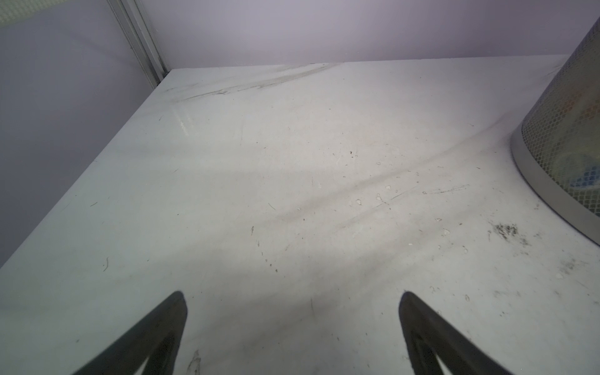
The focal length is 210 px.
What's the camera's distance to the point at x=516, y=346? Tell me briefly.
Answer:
Looking through the camera, the point at x=516, y=346 is about 123 millimeters away.
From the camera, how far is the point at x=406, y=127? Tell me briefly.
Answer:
The depth of the point at x=406, y=127 is 253 millimeters.
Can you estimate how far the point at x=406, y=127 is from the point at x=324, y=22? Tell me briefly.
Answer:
Measured point to point, the point at x=324, y=22 and the point at x=406, y=127 are 233 millimeters apart.
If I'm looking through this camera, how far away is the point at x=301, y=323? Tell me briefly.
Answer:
The point at x=301, y=323 appears at a camera distance of 136 millimeters.
